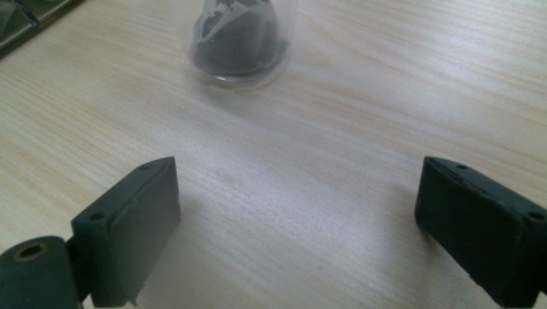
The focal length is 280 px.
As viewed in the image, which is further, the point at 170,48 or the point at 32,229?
the point at 170,48

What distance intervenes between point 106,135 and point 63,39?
7.3 centimetres

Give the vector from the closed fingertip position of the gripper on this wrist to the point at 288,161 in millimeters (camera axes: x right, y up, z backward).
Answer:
(-3, 3, -3)

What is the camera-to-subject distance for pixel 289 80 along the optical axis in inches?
5.35

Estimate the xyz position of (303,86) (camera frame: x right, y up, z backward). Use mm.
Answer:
(15, 32, -134)

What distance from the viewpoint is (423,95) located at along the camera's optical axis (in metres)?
0.131

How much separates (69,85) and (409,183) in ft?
0.528

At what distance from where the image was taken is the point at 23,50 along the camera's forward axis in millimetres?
145

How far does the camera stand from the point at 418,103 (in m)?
0.129

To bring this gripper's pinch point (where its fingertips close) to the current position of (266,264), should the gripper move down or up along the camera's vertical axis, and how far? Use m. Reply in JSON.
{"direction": "down", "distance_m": 0.032}

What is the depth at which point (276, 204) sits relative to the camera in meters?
0.107

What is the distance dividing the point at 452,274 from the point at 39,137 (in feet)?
0.565

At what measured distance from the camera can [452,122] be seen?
4.90 inches

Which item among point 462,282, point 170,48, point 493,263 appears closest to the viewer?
point 493,263

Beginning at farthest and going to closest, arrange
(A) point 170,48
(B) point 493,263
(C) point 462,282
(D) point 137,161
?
(A) point 170,48
(D) point 137,161
(C) point 462,282
(B) point 493,263

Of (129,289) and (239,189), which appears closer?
(129,289)

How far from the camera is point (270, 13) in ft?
0.377

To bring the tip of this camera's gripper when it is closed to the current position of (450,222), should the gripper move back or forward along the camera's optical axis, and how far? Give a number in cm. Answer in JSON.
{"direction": "back", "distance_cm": 3.7}

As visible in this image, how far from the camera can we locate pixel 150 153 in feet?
0.385

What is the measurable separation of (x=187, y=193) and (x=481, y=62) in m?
0.156

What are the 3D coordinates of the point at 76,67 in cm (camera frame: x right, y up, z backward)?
(-9.9, 4.4, -14.0)

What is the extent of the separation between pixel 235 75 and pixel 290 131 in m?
0.038

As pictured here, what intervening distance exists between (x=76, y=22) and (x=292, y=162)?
146 mm

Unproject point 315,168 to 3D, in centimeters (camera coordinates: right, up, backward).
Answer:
(1.7, -0.6, -11.4)

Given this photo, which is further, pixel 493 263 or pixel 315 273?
pixel 315 273

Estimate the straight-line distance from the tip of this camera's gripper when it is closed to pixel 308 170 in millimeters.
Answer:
6

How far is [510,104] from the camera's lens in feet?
0.423
